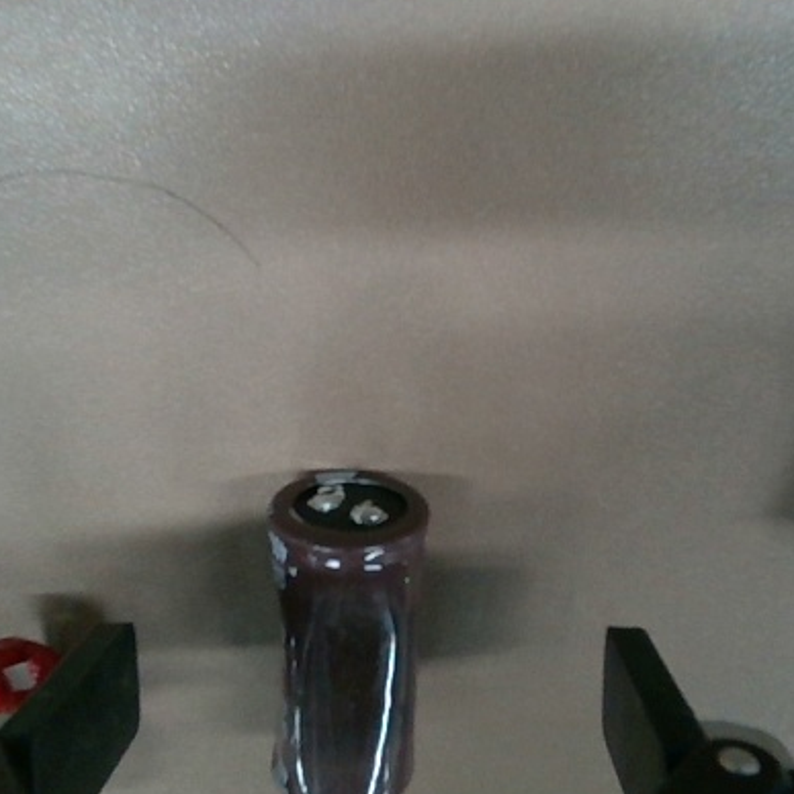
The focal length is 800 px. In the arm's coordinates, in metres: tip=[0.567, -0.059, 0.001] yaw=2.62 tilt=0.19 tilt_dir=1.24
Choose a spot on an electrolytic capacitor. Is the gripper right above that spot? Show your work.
Electrolytic capacitor: pixel (348, 649)
Spot straight below the gripper: (370, 670)
Offset right in the image ≈ -0.002 m
Offset up in the image ≈ 0.018 m
Image right, in the arm's axes = (cos(yaw), sin(yaw)) = (cos(2.62), sin(2.62)) = (-0.867, 0.498)
Image up, in the arm's axes = (-sin(yaw), cos(yaw)) = (-0.498, -0.867)
Move = offset right × image right + offset up × image up = -0.002 × (-0.867, 0.498) + 0.018 × (-0.498, -0.867) = (-0.007, -0.017) m
New position = tip + move = (0.567, -0.059) + (-0.007, -0.017) = (0.560, -0.076) m
Distance to move = √((-0.007)² + (-0.017)²) = 0.018 m
Lined up (within 0.02 m)? 0.018 < 0.02, so yes
